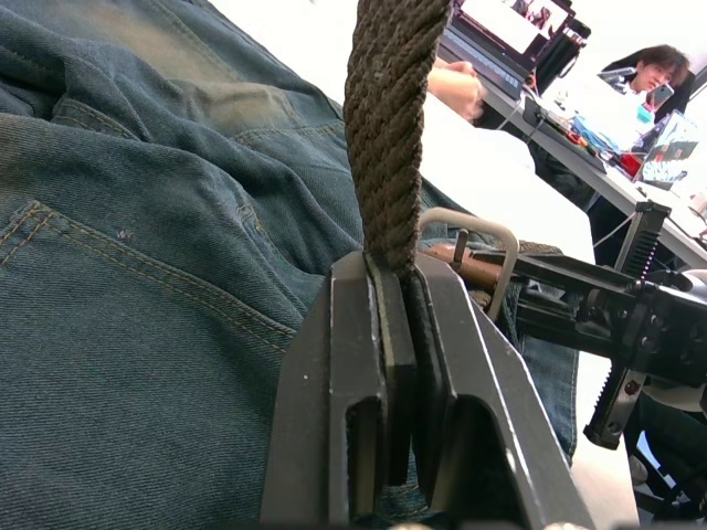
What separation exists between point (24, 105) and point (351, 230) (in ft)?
0.622

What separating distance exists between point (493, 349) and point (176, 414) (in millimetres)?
135

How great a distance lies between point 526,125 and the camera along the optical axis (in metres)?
1.212

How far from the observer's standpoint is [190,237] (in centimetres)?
19.6

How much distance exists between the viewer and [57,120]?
0.215m

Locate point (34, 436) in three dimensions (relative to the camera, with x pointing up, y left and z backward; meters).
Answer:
(-0.055, 0.100, -0.135)

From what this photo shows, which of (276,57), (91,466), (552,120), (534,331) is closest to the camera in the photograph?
(91,466)

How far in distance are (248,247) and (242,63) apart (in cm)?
24.9

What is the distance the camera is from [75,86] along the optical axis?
217 mm

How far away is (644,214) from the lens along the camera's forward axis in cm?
23.0

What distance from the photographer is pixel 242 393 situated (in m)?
0.175

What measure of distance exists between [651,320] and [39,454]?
249 mm

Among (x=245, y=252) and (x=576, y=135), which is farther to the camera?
(x=576, y=135)

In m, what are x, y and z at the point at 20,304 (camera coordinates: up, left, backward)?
(-0.015, 0.121, -0.156)

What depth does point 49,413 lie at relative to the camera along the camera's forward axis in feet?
0.463

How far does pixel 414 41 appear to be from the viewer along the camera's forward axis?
0.073 m

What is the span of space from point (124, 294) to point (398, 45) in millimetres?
150

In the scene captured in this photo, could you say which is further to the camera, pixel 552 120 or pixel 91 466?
pixel 552 120

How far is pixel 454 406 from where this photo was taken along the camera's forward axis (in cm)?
5.9

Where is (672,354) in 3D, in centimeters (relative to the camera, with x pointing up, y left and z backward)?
(-4.4, -15.2, -20.4)

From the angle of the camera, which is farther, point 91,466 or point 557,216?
point 557,216

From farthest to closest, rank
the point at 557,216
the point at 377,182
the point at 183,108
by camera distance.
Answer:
the point at 557,216 > the point at 183,108 > the point at 377,182
